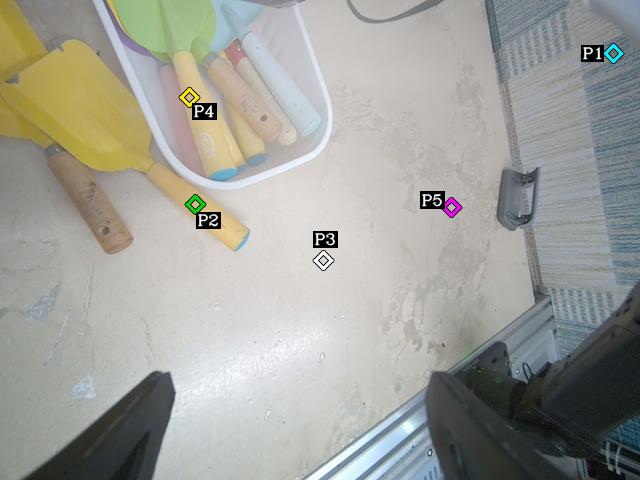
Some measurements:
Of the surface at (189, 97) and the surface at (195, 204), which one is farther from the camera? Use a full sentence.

In terms of distance to the camera, between the surface at (195, 204) and the surface at (189, 97) the larger belongs to the surface at (195, 204).

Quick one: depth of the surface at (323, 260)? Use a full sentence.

The distance from the camera to the surface at (323, 260) is 12.8 inches.

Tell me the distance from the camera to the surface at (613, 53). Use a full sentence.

Seen from the camera, the surface at (613, 53) lies at a depth of 18.9 inches.

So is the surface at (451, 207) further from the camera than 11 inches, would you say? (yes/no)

Yes.

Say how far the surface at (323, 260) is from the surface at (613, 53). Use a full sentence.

A string stretched from the surface at (323, 260) to the surface at (613, 53) would measure 23.7 inches.

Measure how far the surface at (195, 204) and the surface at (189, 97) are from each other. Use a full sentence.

Measured in 3D, the distance from the surface at (195, 204) to the surface at (189, 97) is 3.2 inches.

